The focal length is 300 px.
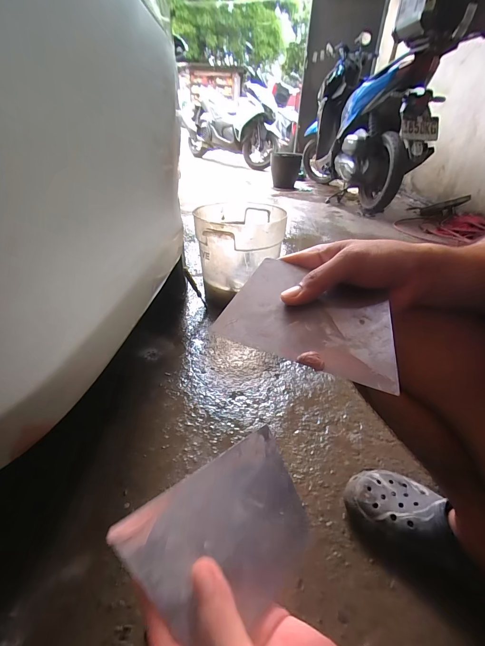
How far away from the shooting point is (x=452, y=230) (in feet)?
5.412

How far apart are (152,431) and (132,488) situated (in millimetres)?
119

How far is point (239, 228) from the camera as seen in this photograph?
856mm

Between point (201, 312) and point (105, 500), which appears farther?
point (201, 312)

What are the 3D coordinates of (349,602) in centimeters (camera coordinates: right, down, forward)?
(14.7, 38.4, 40.8)

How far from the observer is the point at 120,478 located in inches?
21.31

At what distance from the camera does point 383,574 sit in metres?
0.434

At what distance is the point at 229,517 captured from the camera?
0.221 m

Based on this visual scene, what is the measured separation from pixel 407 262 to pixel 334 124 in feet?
7.986

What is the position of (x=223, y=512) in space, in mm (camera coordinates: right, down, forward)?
(-14, 141, 221)

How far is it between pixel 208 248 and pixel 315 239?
0.898 meters

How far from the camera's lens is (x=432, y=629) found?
38.5cm

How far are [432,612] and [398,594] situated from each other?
4.3cm

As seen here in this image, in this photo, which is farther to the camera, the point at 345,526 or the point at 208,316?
the point at 208,316

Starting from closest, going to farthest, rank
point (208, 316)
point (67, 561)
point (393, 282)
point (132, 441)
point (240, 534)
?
point (240, 534) → point (393, 282) → point (67, 561) → point (132, 441) → point (208, 316)

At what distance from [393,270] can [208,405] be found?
1.757 ft

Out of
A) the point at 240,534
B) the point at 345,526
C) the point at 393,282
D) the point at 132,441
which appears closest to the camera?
the point at 240,534

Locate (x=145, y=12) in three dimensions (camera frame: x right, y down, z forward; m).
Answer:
(-0.138, -0.443, 0.423)

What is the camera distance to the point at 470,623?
38.9 cm

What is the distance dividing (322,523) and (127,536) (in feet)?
1.346

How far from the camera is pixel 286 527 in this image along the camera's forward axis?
236mm

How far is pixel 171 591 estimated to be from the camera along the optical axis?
0.183 m

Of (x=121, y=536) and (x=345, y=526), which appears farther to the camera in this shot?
(x=345, y=526)
